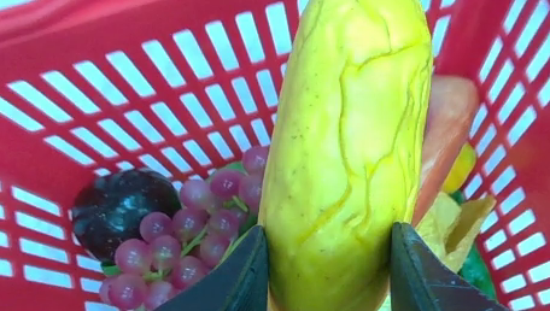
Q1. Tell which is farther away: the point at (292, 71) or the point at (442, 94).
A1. The point at (442, 94).

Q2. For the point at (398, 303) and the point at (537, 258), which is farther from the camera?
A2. The point at (537, 258).

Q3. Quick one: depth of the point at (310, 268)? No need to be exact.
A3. Roughly 14 centimeters.

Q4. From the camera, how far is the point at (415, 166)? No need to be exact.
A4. Roughly 15 centimeters.

